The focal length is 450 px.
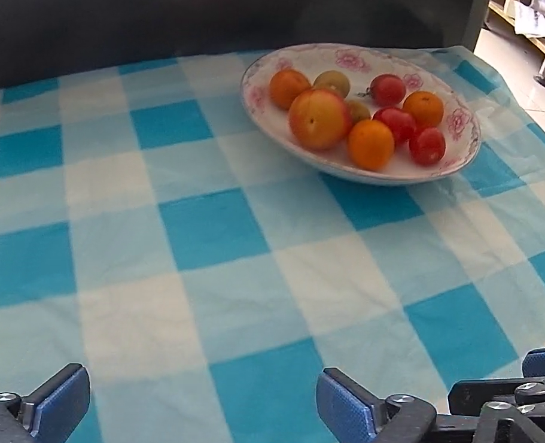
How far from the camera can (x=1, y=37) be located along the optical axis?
308mm

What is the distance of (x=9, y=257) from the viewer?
218mm

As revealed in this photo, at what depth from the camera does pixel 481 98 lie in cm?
38.3

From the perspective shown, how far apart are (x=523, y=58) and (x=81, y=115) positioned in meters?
1.43

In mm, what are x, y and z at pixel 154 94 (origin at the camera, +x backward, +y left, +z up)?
(-345, 93, 105)

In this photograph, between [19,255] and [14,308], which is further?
[19,255]

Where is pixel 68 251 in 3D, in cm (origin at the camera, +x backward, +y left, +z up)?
(-22.8, 11.2, -1.5)

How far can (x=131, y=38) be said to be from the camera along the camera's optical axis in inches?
13.99

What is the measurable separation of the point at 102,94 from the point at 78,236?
15.7 centimetres

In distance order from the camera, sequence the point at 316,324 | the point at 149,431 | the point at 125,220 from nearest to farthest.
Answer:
the point at 149,431
the point at 316,324
the point at 125,220

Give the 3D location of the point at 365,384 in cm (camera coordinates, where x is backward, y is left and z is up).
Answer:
(-19.8, -4.6, -7.5)

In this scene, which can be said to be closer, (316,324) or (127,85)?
(316,324)

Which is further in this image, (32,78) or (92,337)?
(32,78)

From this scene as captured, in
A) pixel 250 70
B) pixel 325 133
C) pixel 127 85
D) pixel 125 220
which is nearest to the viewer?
pixel 125 220

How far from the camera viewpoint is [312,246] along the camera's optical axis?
0.25 meters

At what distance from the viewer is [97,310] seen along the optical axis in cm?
20.5

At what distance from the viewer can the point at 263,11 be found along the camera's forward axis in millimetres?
373

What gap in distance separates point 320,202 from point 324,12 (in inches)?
8.58

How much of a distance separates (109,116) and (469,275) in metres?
0.28

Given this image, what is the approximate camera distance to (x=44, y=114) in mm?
317

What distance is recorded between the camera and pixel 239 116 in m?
0.33

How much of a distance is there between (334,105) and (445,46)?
0.27 meters

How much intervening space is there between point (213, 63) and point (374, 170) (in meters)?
0.18
